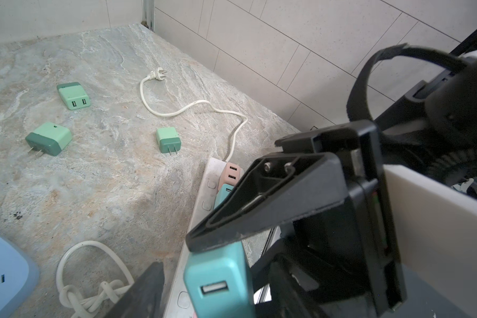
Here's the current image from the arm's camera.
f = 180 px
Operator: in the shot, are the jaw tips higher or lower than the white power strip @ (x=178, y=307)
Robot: The jaw tips are higher in the shot.
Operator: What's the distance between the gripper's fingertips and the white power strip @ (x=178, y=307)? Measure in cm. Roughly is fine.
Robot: 17 centimeters in a straight line.
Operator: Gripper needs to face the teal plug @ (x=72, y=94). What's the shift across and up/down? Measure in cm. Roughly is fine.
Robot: The move is 28 centimeters left and 5 centimeters up.
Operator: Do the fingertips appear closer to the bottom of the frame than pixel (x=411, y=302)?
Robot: No.
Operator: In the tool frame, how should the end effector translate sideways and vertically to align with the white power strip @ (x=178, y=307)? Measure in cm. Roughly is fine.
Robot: The alignment correction needed for the white power strip @ (x=178, y=307) in the gripper frame is 4 centimeters left and 15 centimeters down.
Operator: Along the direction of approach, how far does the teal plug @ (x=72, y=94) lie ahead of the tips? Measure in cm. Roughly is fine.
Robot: Something like 32 centimeters.
